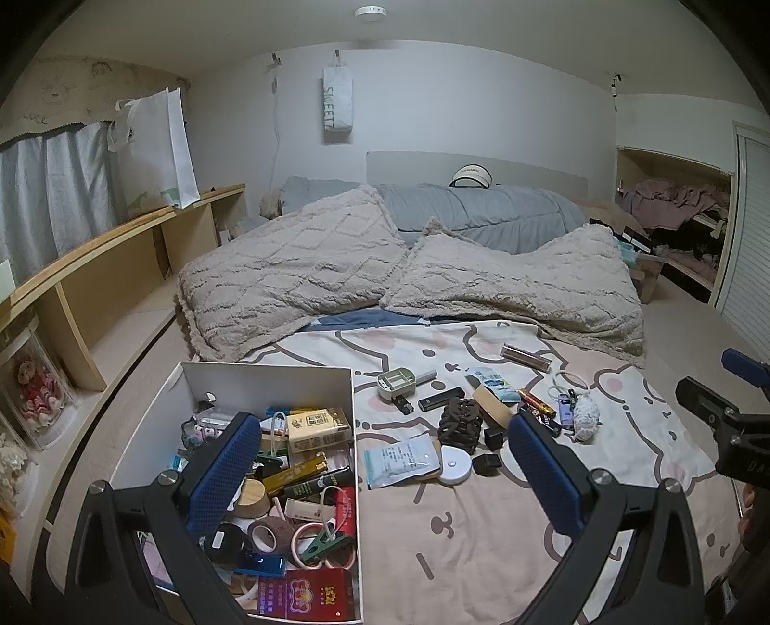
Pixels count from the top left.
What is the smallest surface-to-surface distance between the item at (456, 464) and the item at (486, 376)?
118 mm
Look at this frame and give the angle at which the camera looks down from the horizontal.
29°
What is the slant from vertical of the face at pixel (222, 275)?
71°
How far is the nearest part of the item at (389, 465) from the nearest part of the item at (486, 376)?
135 mm
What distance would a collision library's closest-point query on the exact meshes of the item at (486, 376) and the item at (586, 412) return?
71 mm
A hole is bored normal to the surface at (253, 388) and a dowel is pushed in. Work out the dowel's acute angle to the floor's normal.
85°
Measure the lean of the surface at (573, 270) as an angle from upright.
66°
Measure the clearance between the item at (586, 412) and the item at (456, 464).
180 mm
